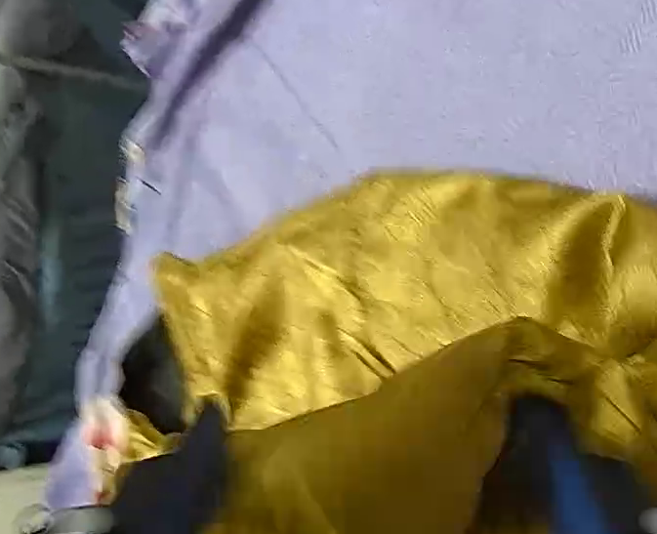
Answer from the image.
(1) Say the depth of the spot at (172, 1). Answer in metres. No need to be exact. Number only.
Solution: 0.29
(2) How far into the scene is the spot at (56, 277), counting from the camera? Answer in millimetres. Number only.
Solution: 1042
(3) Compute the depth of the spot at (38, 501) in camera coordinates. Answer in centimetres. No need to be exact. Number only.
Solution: 125
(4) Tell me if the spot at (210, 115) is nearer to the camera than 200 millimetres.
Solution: no
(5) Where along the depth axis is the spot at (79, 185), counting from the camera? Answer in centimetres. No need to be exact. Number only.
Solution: 87
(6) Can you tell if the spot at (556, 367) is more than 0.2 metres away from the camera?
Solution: no
